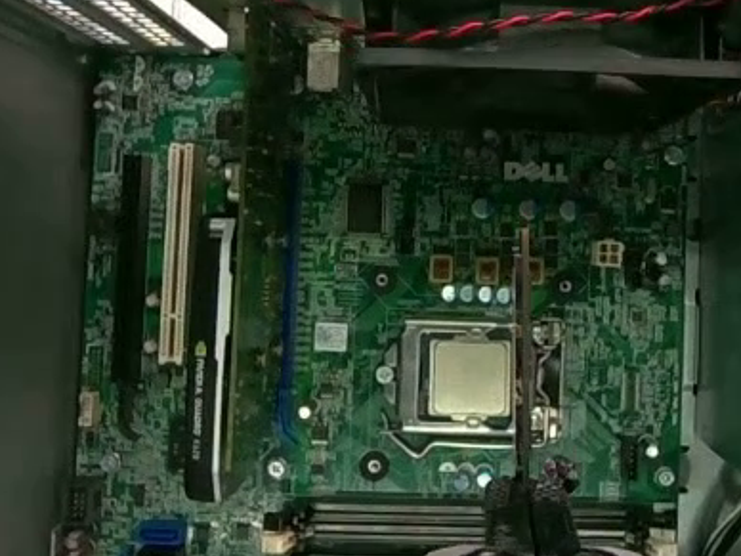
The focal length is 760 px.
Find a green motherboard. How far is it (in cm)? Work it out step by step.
Pixel: (300, 258)
Edge pixels: (87, 338), (680, 355)
Apparent size = √((680 - 87)² + (355 - 338)²) = 593 px
Actual size ≈ 24.3 cm
Distance = focal length × actual size / apparent size = 760 × 24.3 / 593 = 31.1 cm
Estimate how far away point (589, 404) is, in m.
0.312
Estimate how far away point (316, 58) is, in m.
0.288
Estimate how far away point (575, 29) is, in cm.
17.1
